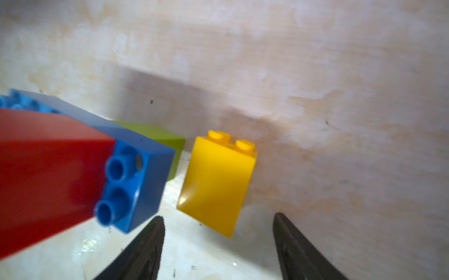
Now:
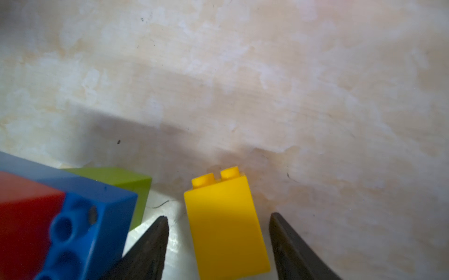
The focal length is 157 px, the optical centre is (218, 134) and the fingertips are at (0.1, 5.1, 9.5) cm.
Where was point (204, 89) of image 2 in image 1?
[231, 38]
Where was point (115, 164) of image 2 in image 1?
[151, 122]
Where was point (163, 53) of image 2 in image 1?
[185, 5]
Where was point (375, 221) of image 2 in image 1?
[437, 168]
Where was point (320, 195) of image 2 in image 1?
[365, 142]
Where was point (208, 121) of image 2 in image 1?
[237, 73]
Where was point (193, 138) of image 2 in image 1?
[222, 91]
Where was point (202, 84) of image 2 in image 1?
[229, 32]
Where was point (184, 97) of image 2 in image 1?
[210, 50]
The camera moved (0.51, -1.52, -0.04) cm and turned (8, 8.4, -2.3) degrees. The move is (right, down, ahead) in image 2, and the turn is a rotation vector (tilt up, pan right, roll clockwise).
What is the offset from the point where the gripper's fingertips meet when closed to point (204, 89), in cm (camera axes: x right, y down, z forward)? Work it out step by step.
Match in image 1: (231, 38)
Lens distortion: small, but non-square pixels can throw off triangulation
Estimated depth ≈ 11.9 cm
Right of the camera ≈ -1.1 cm
Down from the camera ≈ -3.2 cm
From the fingertips = (right, down, depth) - fingertips = (-1.1, -3.2, 11.9) - (0.1, 5.1, 9.5) = (-1.2, -8.3, 2.4) cm
Is that point where the fingertips would close? no
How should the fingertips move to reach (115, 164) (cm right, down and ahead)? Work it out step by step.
Match in image 1: (151, 122)
Lens distortion: small, but non-square pixels can throw off triangulation
Estimated depth ≈ 11.9 cm
Right of the camera ≈ -7.8 cm
Down from the camera ≈ 2.1 cm
From the fingertips = (right, down, depth) - fingertips = (-7.8, 2.1, 11.9) - (0.1, 5.1, 9.5) = (-7.9, -3.0, 2.4) cm
Is that point where the fingertips would close? no
